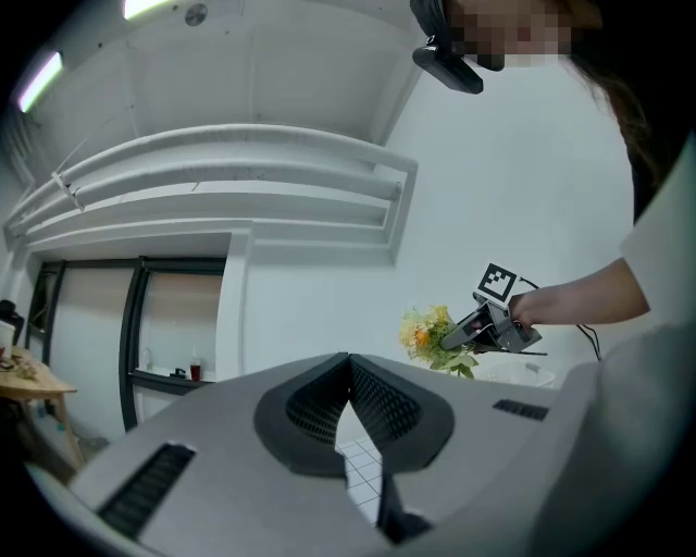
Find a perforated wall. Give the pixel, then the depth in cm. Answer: I don't see a perforated wall.
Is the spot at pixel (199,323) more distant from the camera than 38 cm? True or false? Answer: True
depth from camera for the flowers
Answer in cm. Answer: Roughly 28.6 cm.
